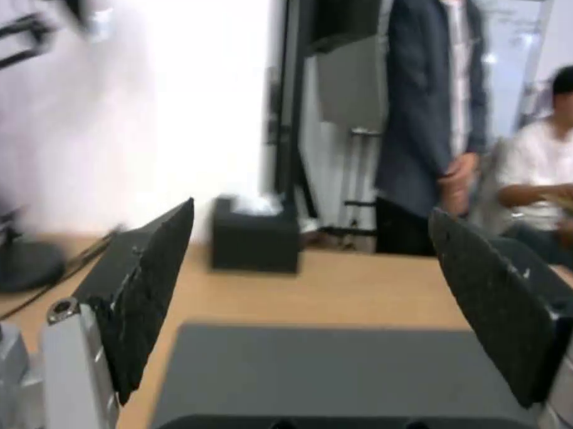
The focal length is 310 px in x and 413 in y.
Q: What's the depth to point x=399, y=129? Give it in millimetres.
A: 1108
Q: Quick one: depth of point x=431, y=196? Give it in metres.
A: 1.102
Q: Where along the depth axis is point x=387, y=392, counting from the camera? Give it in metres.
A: 0.444
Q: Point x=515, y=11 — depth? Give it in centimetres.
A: 263.1
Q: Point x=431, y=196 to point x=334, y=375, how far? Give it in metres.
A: 0.816
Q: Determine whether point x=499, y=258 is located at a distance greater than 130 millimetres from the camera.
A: No.
